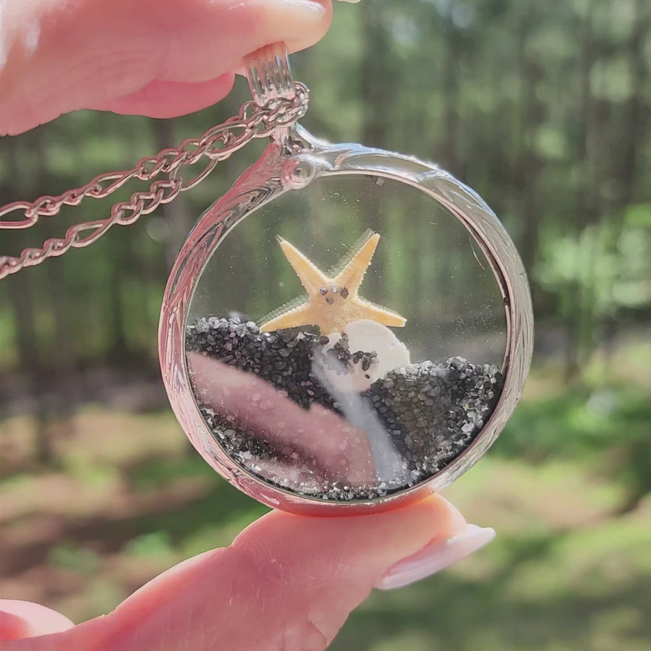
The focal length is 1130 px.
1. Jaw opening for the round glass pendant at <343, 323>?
approx. 40 millimetres
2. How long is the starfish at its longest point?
approx. 15 millimetres
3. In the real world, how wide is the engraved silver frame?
approx. 40 millimetres
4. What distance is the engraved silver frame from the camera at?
approx. 119 millimetres
